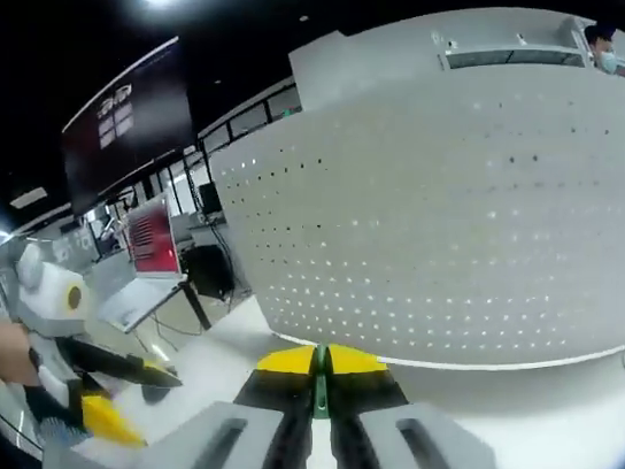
Query: Could you estimate how far the plate seen at x=477, y=214 is from the camera?
Result: 19.9 cm from the camera.
Query: Give me the range from the camera to the dark screen seen at x=125, y=122.
Result: Maybe 47.2 cm.
Query: Need depth of pixel x=432, y=200 from the camera.
Result: The camera is 22.1 cm from pixel x=432, y=200.
